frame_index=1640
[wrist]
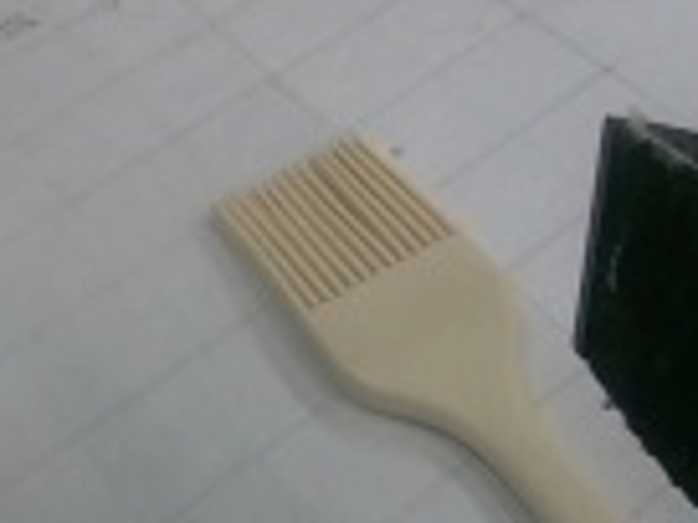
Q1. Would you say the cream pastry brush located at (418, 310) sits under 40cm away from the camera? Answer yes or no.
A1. yes

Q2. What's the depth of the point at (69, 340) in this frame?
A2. 18.2cm

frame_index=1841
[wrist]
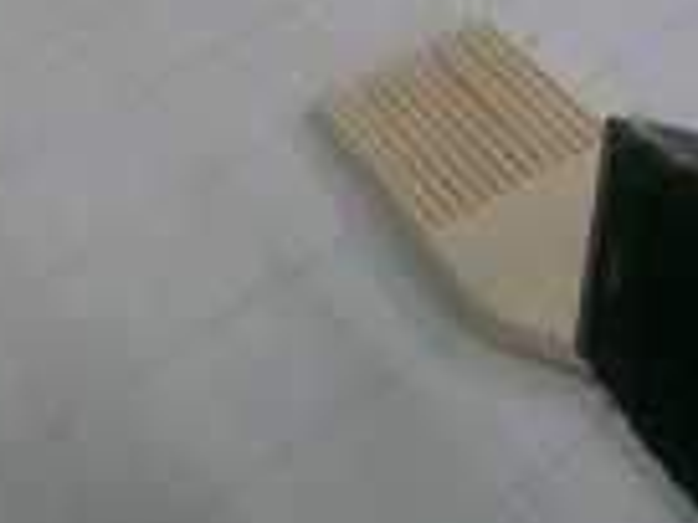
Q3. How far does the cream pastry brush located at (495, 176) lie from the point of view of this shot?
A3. 15.6cm

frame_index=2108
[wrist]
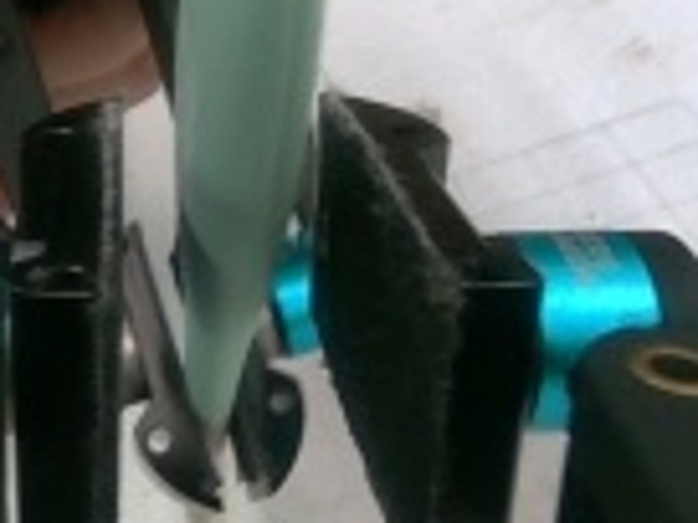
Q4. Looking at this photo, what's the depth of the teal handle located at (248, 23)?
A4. 8.6cm

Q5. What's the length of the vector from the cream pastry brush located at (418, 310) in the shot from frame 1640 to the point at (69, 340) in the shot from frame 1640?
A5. 5.6cm

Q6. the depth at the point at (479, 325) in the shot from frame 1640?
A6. 17.8cm

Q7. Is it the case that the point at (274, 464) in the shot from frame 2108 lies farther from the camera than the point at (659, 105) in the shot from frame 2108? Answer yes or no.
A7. no

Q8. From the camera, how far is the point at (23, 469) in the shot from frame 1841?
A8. 14.1cm

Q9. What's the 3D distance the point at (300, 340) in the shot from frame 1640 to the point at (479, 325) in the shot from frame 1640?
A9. 2.8cm

